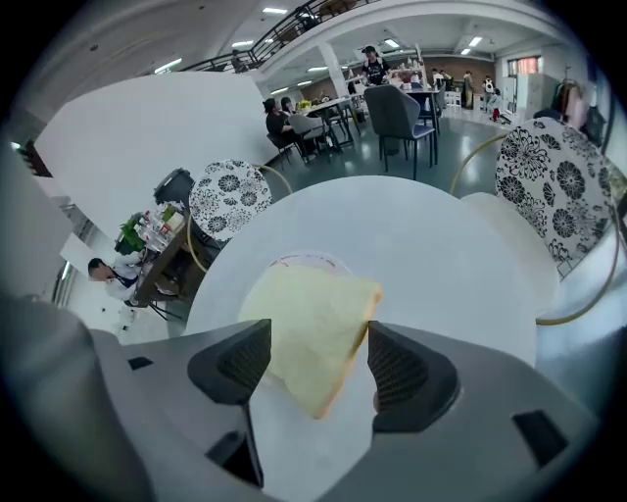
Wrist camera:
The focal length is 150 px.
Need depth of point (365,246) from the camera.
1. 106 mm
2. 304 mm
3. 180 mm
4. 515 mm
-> 3. 180 mm
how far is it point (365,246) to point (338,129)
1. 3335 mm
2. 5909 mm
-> 1. 3335 mm
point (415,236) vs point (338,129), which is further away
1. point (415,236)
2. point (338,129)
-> 2. point (338,129)
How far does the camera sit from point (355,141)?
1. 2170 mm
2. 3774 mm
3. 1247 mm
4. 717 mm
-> 1. 2170 mm
